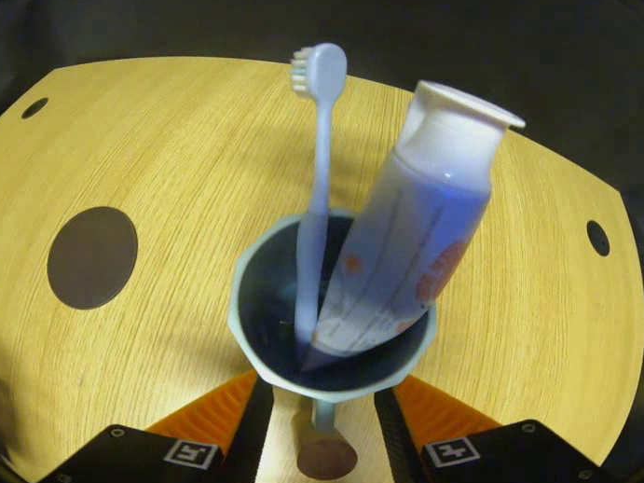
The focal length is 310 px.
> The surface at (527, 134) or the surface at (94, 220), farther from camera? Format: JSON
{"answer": "surface at (527, 134)"}
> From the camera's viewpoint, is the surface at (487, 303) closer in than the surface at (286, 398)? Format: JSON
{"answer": false}
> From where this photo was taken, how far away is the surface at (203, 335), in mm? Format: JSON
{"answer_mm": 156}
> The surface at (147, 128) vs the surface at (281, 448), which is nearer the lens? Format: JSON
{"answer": "surface at (281, 448)"}
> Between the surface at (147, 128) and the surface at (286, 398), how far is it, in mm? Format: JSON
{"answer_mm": 273}
